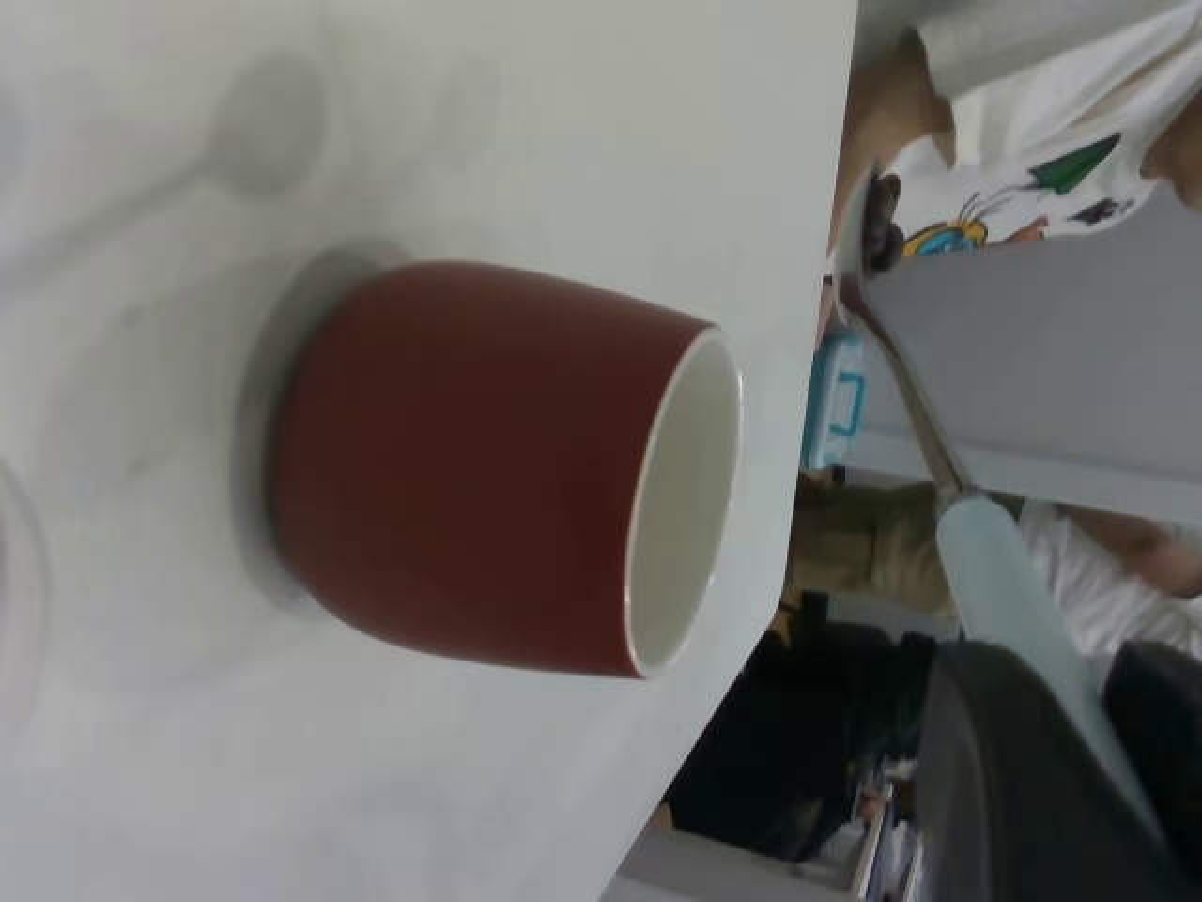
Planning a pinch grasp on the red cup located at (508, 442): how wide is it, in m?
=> Around 0.111 m
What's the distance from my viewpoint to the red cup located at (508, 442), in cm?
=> Around 22.7 cm
